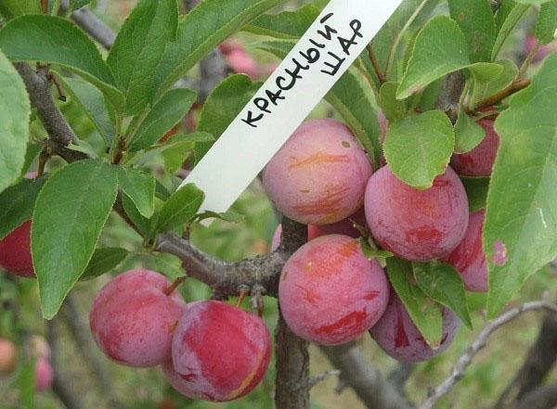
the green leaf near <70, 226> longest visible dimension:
2.2 inches
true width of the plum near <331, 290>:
1.6 inches
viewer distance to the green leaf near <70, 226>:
15.2 inches
